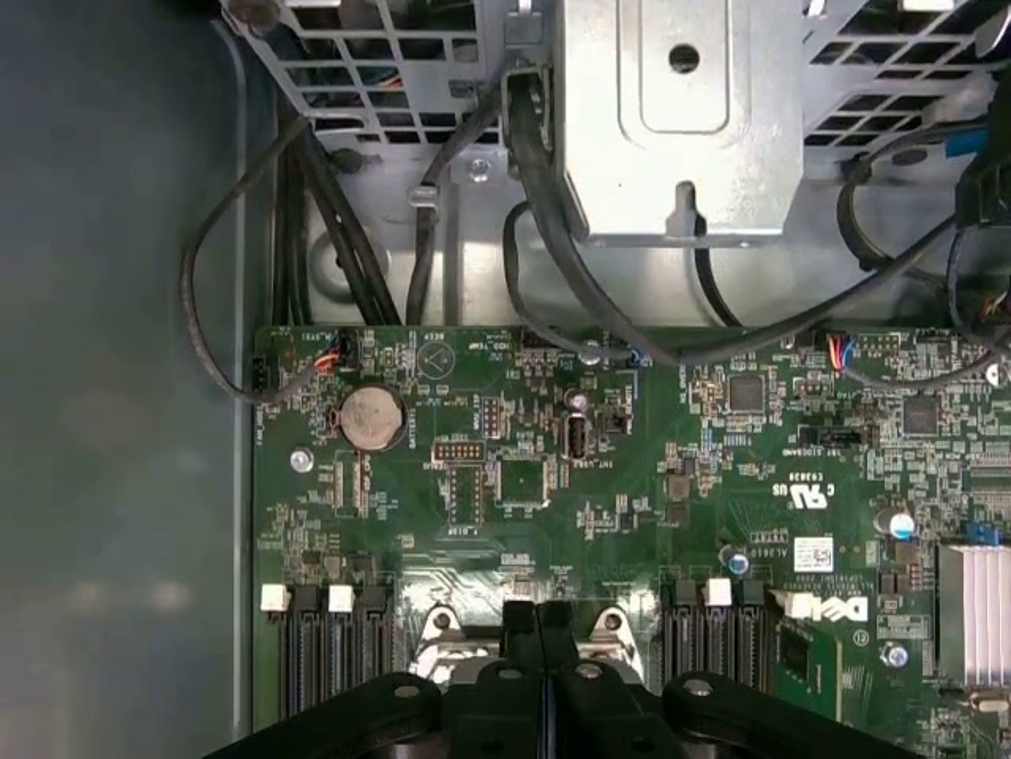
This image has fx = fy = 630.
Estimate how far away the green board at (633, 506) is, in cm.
20.8
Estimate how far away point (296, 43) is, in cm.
15.2
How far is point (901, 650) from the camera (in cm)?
20.3
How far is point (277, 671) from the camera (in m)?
0.20
